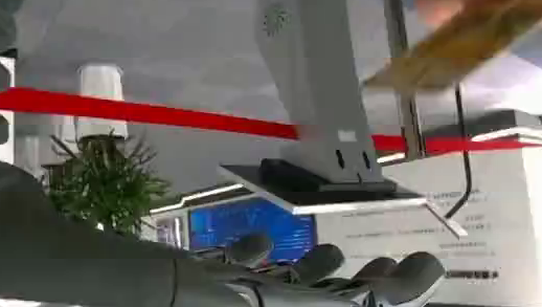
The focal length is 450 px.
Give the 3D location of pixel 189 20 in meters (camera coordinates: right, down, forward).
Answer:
(-0.400, -0.666, 2.320)

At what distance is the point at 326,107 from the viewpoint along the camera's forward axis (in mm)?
1142

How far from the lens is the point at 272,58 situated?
124.6 cm

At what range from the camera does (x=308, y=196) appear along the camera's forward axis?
1.00 meters

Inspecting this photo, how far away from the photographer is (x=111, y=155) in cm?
270.3

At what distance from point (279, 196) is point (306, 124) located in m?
0.25

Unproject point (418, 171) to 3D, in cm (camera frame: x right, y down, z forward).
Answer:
(169.1, 20.4, 506.6)

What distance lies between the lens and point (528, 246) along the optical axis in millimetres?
4344

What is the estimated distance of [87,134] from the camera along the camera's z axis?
2738mm

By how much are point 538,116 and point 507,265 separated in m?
1.76

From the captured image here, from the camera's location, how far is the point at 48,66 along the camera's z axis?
9.048 feet

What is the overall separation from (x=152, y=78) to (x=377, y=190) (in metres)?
2.22

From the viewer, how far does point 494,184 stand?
4.65 m

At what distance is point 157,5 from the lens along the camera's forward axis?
85.39 inches

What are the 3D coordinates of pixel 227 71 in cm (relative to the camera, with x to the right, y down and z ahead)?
(-27.8, -53.8, 303.8)
